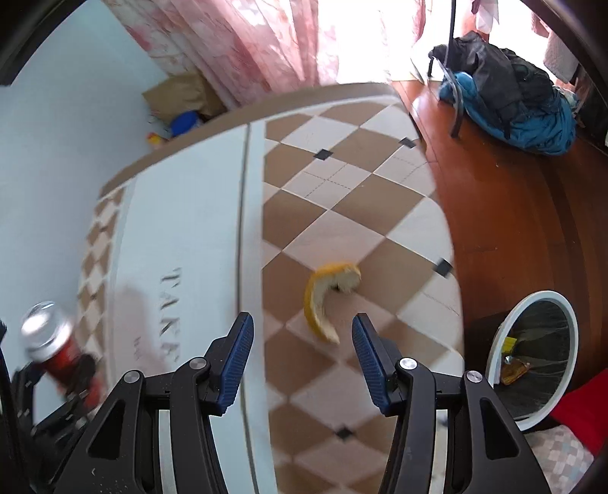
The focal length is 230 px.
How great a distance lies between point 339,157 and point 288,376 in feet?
0.61

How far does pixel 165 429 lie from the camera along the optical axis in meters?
0.17

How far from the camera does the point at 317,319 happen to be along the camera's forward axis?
146 mm

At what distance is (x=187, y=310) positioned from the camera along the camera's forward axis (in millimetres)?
197

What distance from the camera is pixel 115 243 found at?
0.27 m

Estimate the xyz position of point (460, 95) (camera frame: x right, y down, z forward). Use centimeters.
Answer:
(50.0, -51.1, 47.4)

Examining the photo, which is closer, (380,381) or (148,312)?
(380,381)

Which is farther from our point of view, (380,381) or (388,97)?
(388,97)

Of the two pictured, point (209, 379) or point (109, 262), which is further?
point (109, 262)

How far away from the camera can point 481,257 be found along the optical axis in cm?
50.6

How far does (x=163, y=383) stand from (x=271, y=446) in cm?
13.4

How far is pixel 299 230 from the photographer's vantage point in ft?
0.61

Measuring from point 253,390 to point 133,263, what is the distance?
0.21 meters

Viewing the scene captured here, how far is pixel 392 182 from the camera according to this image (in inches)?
6.84

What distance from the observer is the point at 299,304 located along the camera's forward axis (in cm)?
16.9

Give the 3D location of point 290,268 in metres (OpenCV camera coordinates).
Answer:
(-0.008, 0.008, 0.179)

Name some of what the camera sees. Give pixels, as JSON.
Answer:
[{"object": "citrus peel", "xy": [315, 296]}, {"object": "can", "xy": [53, 342]}, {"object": "waste bin", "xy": [532, 364]}]

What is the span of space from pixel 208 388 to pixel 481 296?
0.66m
